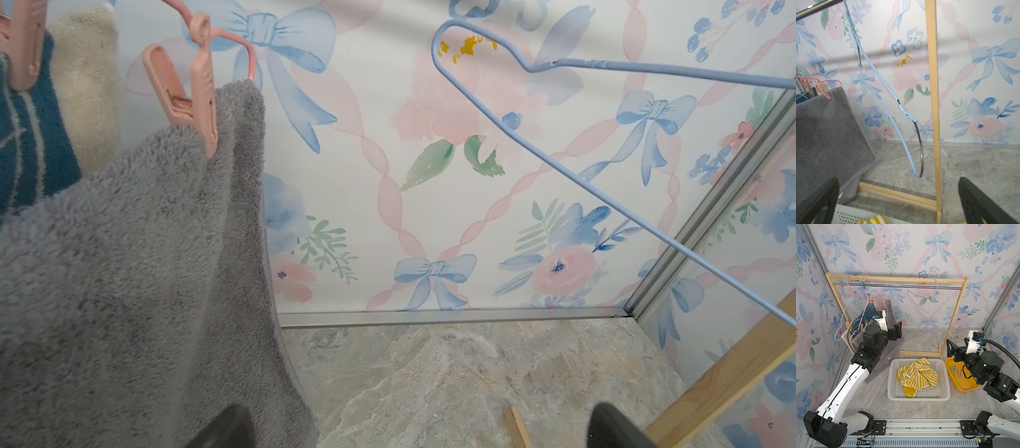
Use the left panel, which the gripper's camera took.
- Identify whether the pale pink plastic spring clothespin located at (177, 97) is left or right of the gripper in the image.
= left
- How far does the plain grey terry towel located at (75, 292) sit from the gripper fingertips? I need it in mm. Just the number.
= 135
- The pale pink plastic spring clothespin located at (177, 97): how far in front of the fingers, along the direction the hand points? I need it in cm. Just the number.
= 14.0
